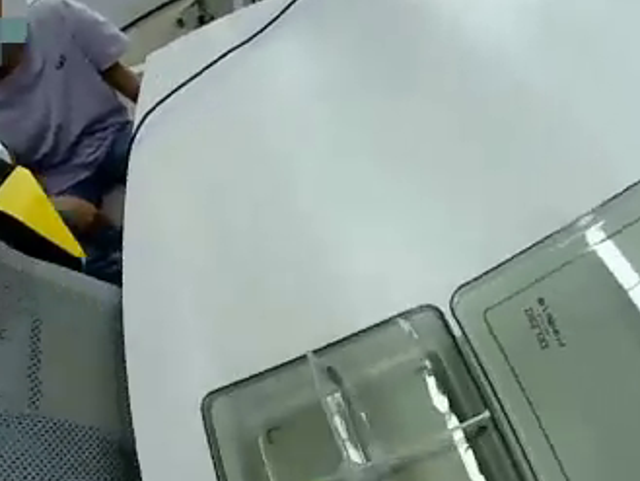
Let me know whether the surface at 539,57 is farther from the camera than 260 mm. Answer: yes
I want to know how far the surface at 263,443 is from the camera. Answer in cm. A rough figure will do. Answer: That's 20 cm.
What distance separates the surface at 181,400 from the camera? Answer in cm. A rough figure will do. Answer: 23 cm from the camera.
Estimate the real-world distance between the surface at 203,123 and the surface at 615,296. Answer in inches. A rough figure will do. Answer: Around 15 in, point to point.
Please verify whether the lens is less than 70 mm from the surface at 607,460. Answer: no
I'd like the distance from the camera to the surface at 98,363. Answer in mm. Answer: It's roughly 254 mm from the lens.
